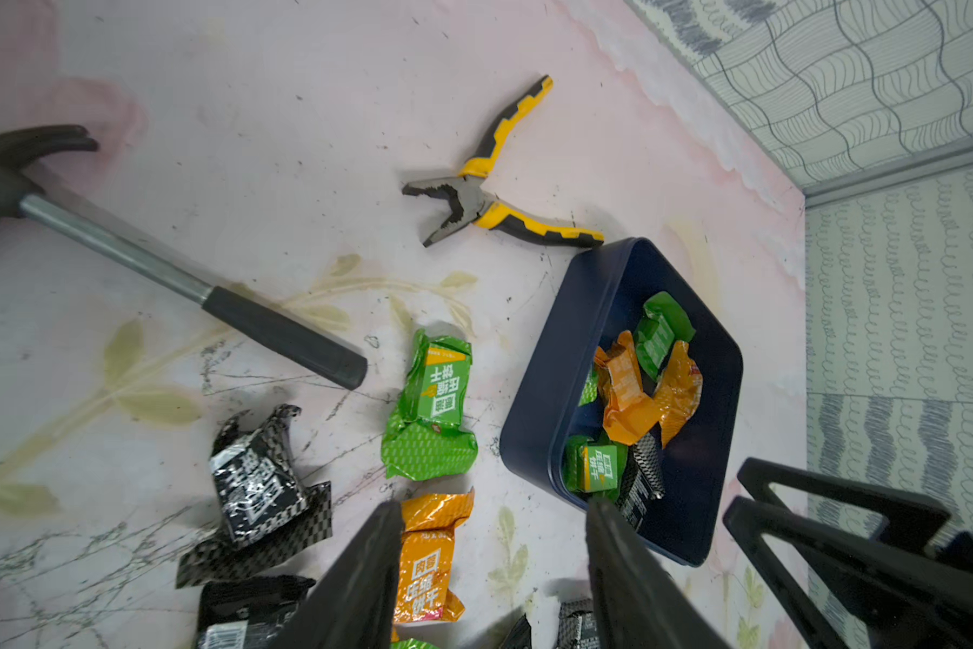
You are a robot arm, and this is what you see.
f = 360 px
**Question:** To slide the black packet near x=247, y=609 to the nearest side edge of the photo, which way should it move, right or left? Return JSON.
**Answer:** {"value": "left"}

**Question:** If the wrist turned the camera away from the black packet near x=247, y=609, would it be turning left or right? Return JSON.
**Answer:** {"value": "right"}

